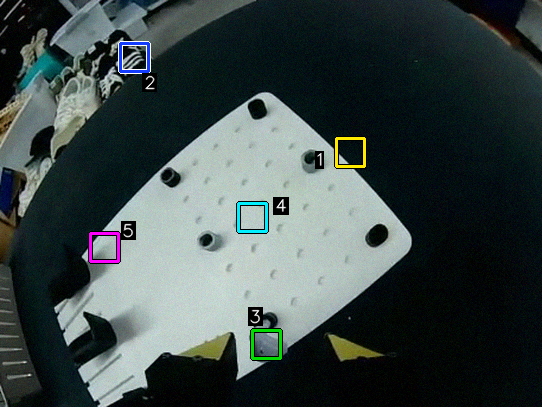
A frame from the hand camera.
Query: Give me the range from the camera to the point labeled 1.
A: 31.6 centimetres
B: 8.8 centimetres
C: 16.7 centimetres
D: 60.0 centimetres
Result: C
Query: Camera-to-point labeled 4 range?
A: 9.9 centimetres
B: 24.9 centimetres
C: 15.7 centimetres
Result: C
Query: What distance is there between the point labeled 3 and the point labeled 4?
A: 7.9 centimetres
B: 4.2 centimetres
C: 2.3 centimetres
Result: A
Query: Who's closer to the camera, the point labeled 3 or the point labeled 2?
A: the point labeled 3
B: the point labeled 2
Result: A
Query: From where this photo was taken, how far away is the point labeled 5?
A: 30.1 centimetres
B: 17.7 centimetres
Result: B
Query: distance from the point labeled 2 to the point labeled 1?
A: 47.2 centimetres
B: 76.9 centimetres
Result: B
